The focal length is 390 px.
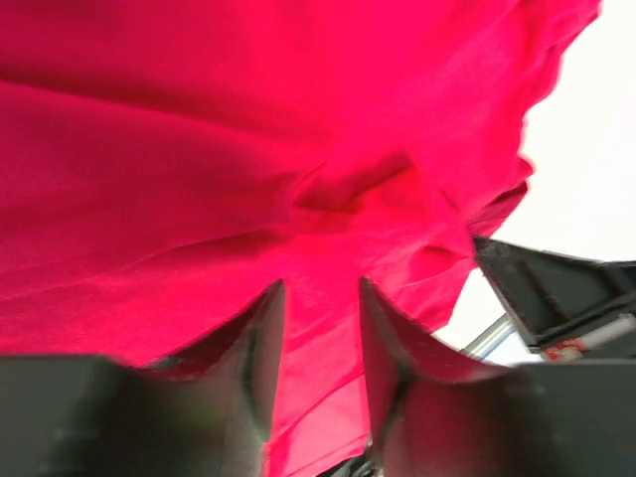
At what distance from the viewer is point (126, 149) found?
0.101 metres

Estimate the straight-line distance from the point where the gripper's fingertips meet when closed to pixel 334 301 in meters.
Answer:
0.069

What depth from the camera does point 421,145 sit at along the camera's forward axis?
0.189 metres

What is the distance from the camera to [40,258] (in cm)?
10.3

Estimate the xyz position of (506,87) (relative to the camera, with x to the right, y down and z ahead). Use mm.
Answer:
(101, -84, 212)

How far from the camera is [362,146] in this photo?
0.161 meters

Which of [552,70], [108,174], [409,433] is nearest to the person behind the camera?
[409,433]

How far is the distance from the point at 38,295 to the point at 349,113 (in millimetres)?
116

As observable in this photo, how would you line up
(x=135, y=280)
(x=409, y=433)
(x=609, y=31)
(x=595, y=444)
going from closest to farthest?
(x=595, y=444)
(x=409, y=433)
(x=135, y=280)
(x=609, y=31)

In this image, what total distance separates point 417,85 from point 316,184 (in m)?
0.061

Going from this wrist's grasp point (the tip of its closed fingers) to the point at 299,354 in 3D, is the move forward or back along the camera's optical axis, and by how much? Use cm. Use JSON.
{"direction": "forward", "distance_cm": 7.4}

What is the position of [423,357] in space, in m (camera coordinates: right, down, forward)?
(0.020, 0.024, 0.079)

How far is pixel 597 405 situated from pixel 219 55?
109 millimetres

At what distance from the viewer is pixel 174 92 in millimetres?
102

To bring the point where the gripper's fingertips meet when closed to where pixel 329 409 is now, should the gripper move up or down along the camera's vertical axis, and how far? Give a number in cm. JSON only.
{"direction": "down", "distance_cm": 11.4}

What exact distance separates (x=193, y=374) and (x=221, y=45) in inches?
3.33

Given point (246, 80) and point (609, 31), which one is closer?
point (246, 80)

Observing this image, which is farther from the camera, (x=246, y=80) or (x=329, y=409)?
(x=329, y=409)

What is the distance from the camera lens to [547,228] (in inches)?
18.09

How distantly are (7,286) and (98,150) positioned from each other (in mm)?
44

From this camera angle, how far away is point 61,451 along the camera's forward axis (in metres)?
0.030

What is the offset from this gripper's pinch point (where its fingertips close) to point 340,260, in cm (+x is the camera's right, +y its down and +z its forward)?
(1.0, -0.8, 4.7)

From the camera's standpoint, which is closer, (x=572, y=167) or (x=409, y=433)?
(x=409, y=433)

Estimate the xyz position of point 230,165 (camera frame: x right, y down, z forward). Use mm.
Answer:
(-30, -24, 124)

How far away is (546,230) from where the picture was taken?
462 millimetres

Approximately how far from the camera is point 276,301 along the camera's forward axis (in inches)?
4.84

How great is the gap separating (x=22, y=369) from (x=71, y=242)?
0.085 metres
